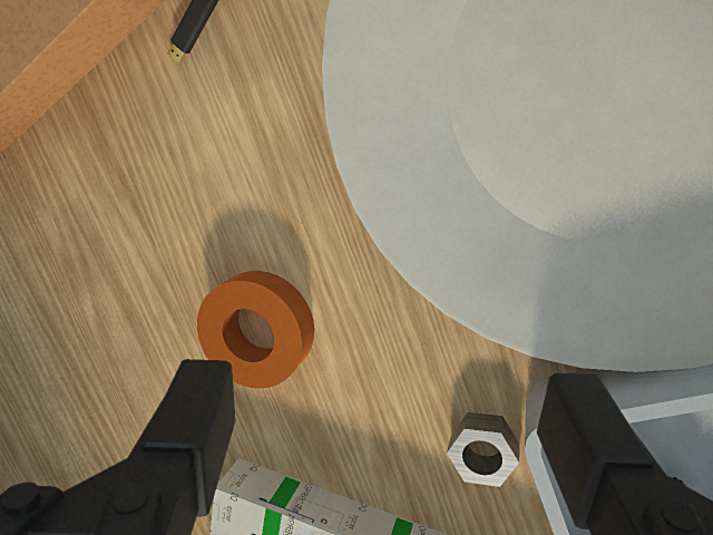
With the plug seen at <191, 28> set to zero depth, point <369, 479> sits at 5.3 centimetres.
In this photo, of the plate seen at <537, 167> and the nut seen at <484, 464>, the more distant one is the nut.
Taking depth into account, the plug seen at <191, 28> and the nut seen at <484, 464> are 27.5 centimetres apart.
Looking through the camera, point <536, 2> is about 23.7 centimetres away.
In this image, the depth of point <281, 84> is roughly 28.4 centimetres.
